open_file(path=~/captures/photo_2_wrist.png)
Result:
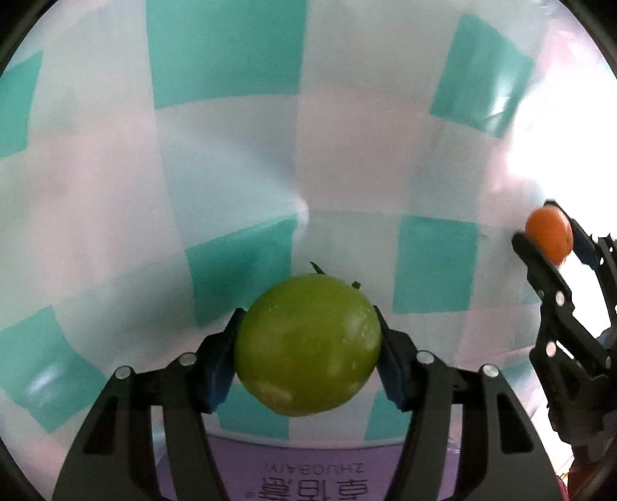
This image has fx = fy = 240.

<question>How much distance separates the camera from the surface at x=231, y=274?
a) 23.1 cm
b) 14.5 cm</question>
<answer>b</answer>
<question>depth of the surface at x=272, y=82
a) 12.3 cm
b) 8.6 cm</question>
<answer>a</answer>
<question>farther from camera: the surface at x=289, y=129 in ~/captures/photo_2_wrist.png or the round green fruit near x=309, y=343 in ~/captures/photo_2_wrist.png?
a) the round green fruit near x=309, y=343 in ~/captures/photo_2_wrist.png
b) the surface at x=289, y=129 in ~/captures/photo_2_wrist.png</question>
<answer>b</answer>
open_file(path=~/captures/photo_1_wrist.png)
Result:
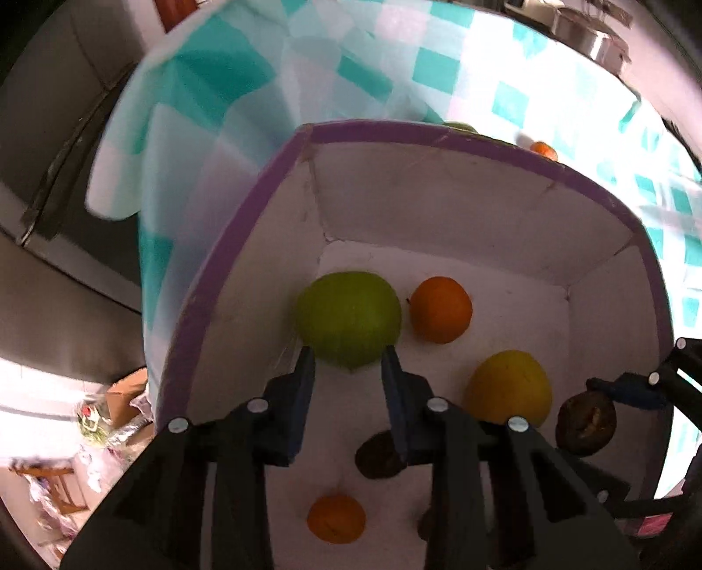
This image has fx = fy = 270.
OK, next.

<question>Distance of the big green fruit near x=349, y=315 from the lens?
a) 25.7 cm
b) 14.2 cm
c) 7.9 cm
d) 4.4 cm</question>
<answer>b</answer>
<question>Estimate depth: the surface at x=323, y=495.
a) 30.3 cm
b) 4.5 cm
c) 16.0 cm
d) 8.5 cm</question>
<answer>c</answer>
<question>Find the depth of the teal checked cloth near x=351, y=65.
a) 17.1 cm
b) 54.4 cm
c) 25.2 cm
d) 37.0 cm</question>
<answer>a</answer>
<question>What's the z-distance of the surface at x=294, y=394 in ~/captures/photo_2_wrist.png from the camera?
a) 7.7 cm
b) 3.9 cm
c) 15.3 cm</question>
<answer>a</answer>
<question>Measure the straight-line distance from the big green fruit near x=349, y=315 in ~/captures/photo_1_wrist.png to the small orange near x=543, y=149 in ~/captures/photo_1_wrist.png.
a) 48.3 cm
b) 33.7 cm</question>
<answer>b</answer>
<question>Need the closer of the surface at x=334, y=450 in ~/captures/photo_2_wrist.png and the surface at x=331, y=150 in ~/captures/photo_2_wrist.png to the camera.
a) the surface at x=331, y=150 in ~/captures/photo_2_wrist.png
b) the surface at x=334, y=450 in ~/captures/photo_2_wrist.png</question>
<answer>a</answer>
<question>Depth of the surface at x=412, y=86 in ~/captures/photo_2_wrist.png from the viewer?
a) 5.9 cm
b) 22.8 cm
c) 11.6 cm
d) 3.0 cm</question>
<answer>c</answer>
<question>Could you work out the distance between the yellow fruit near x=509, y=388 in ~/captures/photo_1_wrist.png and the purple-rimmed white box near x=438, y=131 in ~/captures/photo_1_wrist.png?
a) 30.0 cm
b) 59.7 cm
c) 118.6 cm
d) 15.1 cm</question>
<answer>d</answer>
